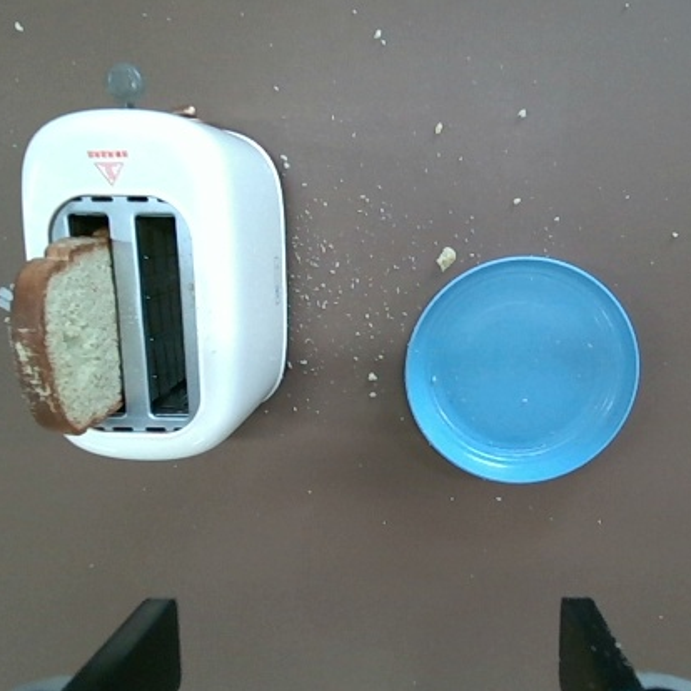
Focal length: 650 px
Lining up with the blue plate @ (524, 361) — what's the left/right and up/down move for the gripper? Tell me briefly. Move 10.7 cm right and 3.3 cm up.
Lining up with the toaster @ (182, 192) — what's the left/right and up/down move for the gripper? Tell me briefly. Move 12.7 cm left and 14.7 cm up.
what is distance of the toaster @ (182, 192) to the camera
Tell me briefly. That's 38.4 cm.
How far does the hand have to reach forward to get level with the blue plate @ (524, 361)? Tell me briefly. Approx. 40.2 cm.
